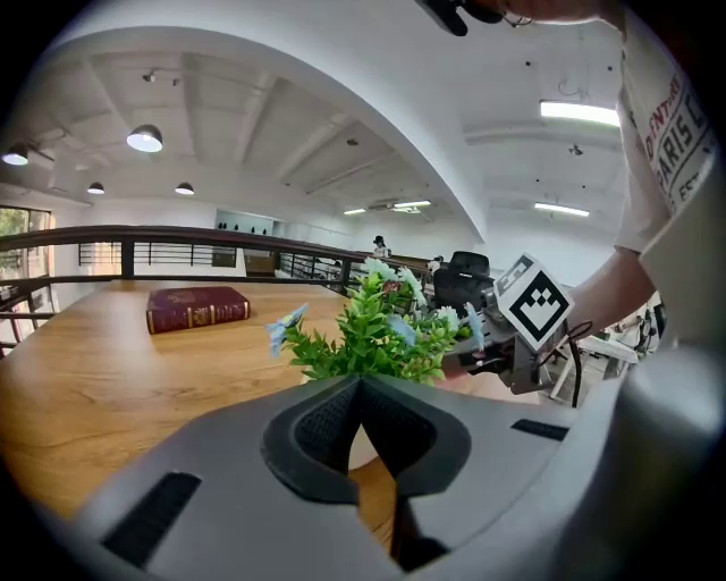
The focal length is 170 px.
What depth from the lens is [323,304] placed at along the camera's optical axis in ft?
2.02

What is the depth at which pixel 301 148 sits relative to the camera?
306.2cm

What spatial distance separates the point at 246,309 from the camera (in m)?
0.36

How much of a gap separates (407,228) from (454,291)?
14.772ft

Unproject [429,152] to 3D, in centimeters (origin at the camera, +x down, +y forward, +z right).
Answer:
(-145.7, 144.1, 73.2)

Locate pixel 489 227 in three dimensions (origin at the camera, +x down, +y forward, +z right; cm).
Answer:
(-170.6, 380.2, 347.7)

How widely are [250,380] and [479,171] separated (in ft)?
14.59

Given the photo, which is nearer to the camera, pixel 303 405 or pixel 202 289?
pixel 303 405

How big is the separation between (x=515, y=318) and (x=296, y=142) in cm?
448.8

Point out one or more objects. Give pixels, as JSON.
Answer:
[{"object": "plant", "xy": [369, 329]}, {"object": "book", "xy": [199, 308]}]

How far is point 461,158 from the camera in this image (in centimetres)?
203.5

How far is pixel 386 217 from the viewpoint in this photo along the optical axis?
5474 millimetres

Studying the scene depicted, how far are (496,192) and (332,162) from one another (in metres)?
4.01

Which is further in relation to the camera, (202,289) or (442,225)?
(442,225)

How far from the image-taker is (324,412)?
0.07 metres

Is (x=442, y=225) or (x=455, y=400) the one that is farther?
(x=442, y=225)

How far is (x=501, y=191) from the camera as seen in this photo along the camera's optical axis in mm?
3020

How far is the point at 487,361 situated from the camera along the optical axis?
164 millimetres
